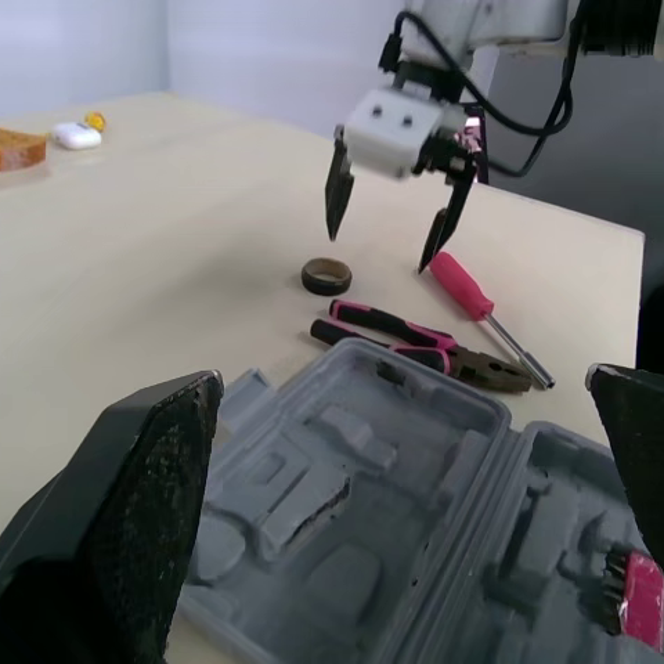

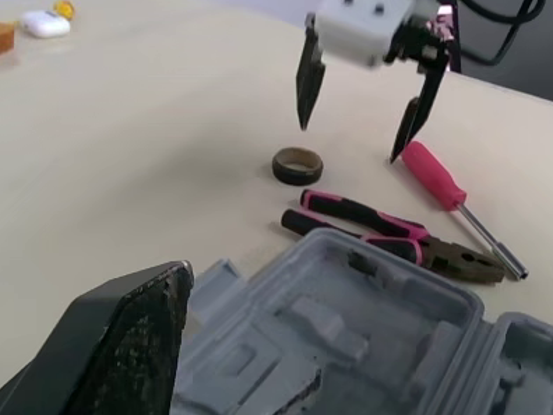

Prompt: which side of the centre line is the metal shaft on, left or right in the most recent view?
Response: right

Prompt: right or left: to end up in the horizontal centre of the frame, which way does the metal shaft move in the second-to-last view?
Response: left

